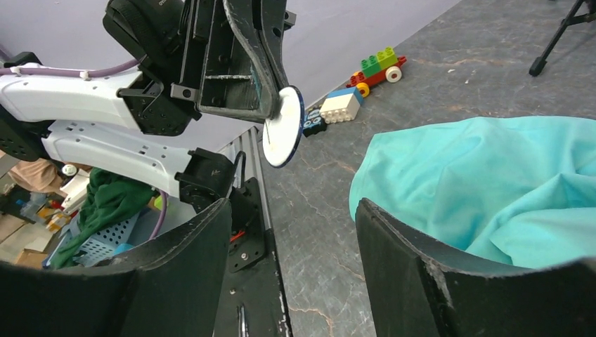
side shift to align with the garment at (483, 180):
right: 20.3 cm
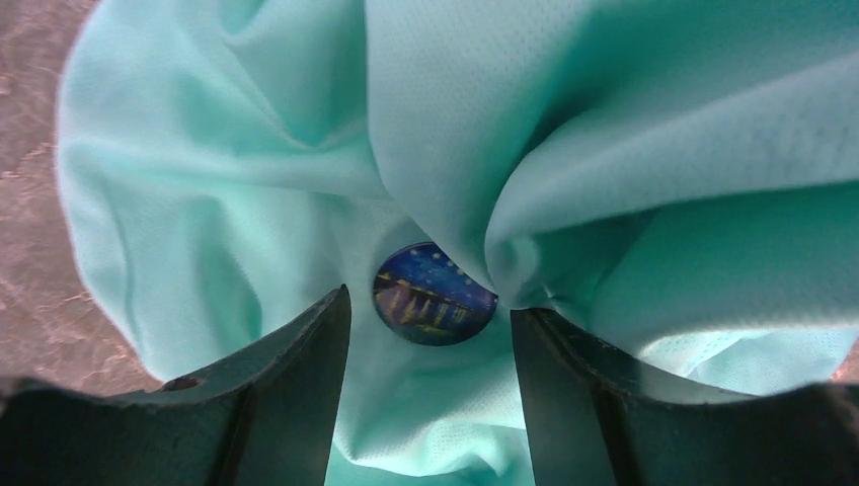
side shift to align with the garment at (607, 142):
right: 3.7 cm
